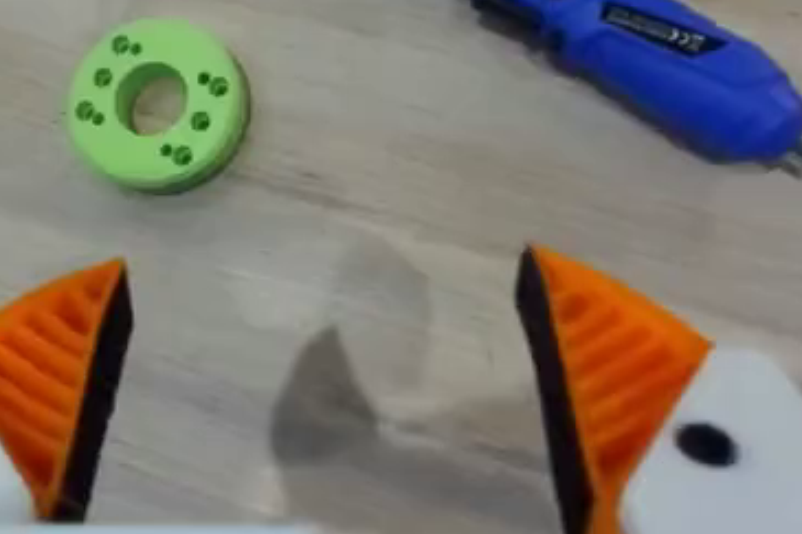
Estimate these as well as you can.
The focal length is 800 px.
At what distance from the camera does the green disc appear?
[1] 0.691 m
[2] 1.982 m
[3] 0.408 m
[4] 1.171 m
3
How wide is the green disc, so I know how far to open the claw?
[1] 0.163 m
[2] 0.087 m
2
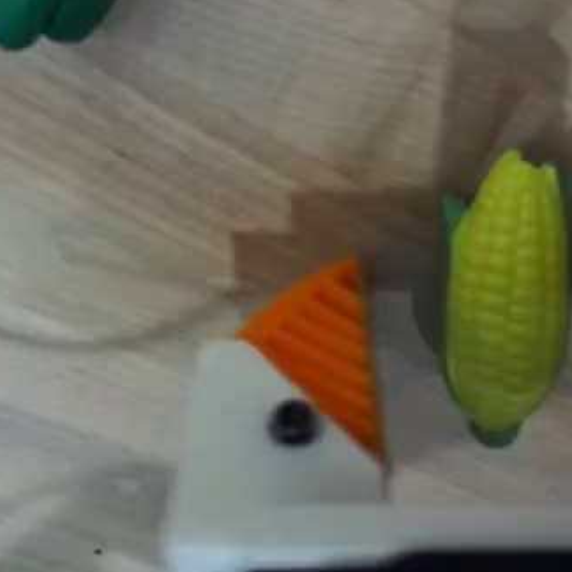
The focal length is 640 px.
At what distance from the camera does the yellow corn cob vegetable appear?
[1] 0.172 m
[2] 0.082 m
1
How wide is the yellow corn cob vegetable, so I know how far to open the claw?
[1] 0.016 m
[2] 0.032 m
2
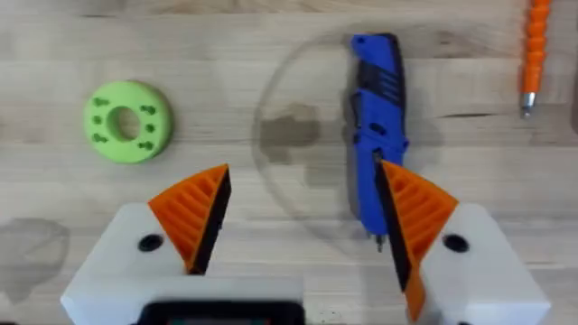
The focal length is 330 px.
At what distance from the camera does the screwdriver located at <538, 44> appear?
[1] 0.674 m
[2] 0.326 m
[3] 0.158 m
2
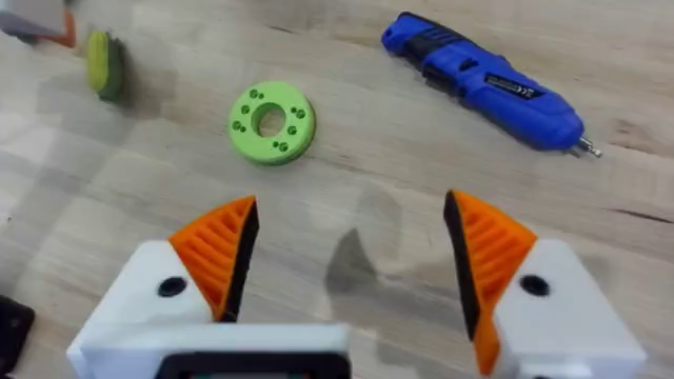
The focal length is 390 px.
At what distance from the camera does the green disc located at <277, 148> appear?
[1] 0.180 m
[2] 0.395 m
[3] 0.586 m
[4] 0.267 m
2
